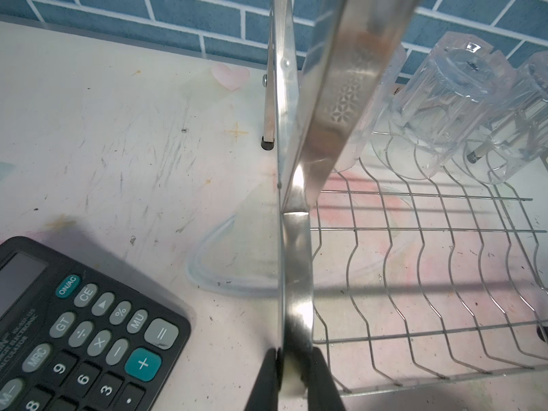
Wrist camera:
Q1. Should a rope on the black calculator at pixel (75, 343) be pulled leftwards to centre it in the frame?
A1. no

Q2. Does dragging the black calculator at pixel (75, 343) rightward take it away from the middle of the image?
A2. no

